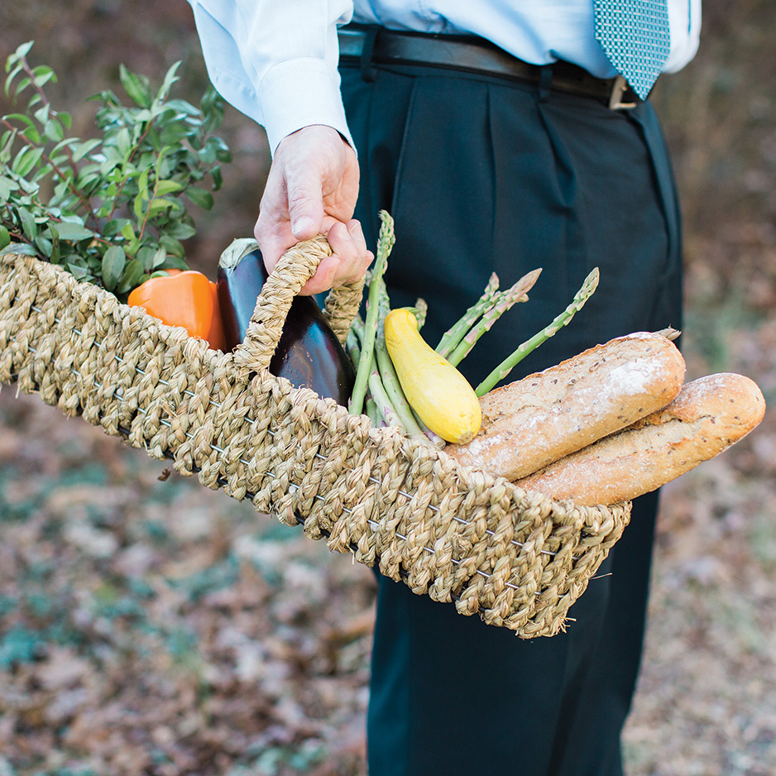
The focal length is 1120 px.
Find the true width of the shirt sleeve cuff.
(A) 7.7cm
(B) 15.2cm
(C) 21.4cm
(D) 10.8cm
Answer:
A
For a two-finger grasp, how wide is the baguette near [657, 445]?
(A) 13.3cm
(B) 20.3cm
(C) 8.7cm
(D) 5.7cm
Answer:
D
the yellow squash, width
(A) 14.2cm
(B) 5.0cm
(C) 8.4cm
(D) 24.1cm
Answer:
B
What's the biggest dimension of the yellow squash?
(A) 7.8cm
(B) 13.5cm
Answer:
B
